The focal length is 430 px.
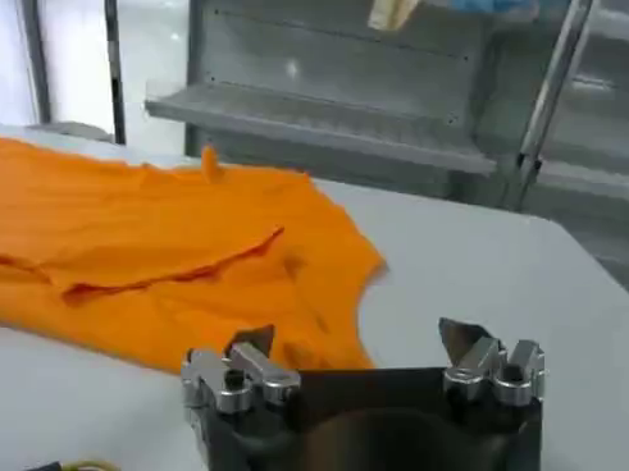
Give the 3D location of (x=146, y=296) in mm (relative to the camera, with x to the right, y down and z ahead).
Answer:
(-113, 41, 297)

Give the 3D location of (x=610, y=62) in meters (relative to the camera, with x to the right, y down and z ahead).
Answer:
(0.885, -0.519, 1.196)

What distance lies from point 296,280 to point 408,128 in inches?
39.80

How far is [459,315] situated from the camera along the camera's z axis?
0.330 meters

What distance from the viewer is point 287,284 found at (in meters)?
0.326

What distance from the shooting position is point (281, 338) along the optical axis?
26.9 cm

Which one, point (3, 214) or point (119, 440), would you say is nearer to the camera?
point (119, 440)

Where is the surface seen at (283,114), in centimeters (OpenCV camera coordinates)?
(-8.2, -33.1, 118.3)

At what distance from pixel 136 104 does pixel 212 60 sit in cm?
37.9

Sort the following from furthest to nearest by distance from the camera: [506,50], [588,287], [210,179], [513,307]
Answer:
[506,50]
[210,179]
[588,287]
[513,307]

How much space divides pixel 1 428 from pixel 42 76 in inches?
74.71

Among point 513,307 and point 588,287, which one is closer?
point 513,307

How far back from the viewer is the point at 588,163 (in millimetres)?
1184

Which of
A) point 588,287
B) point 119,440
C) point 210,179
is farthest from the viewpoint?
point 210,179

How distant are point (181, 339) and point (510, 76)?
1.147 m

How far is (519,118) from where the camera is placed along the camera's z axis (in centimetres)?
99.4

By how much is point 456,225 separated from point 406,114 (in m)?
0.975

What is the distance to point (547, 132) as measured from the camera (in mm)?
904

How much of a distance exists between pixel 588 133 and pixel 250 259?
1370 millimetres

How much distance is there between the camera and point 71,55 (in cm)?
167.7

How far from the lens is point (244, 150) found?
4.830 feet

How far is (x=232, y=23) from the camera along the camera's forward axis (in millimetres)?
1336

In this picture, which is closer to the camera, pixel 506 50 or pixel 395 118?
pixel 506 50
